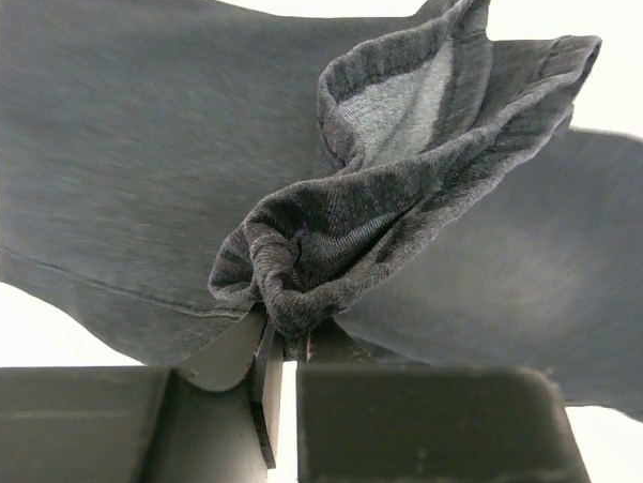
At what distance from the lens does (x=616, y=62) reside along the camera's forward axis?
266 millimetres

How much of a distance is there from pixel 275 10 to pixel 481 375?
25.7cm

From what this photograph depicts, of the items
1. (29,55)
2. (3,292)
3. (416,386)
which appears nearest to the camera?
(416,386)

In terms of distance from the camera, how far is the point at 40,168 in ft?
0.785

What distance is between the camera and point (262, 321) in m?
0.113

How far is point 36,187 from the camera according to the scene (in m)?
0.238

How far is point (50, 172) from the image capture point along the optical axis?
0.786ft

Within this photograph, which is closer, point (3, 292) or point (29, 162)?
point (29, 162)

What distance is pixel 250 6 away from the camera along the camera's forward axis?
0.242 m

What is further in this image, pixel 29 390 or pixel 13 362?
pixel 13 362

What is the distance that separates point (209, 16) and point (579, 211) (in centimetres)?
25.6

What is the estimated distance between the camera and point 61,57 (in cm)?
23.8

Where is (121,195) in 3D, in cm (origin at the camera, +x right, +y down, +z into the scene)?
(-11.7, -2.7, 24.1)

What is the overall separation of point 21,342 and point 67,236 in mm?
116

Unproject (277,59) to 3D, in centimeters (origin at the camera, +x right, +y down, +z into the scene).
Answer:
(-2.6, -10.6, 24.5)

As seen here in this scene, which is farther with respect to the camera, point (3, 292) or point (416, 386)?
point (3, 292)

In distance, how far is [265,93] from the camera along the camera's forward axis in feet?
0.810

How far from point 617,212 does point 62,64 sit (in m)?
0.352

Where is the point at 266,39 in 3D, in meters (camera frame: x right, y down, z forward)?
(-0.032, -0.117, 0.243)

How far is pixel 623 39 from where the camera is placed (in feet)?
0.861

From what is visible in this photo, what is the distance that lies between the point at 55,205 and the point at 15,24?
0.334 ft

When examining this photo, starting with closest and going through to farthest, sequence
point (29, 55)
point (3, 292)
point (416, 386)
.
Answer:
point (416, 386)
point (29, 55)
point (3, 292)

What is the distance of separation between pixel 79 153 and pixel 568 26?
0.302 m
